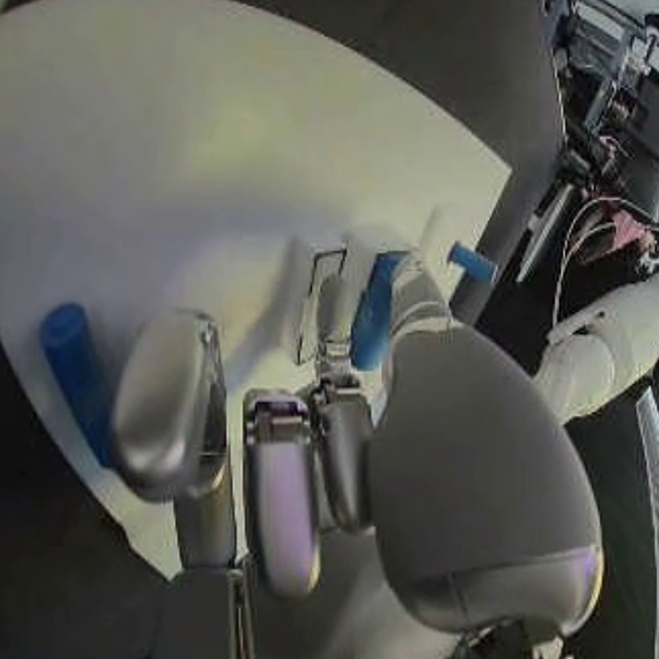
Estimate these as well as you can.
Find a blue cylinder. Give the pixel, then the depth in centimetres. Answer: [382, 305], 14.5 cm
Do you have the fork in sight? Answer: no
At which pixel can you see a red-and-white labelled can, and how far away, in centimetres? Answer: not in frame
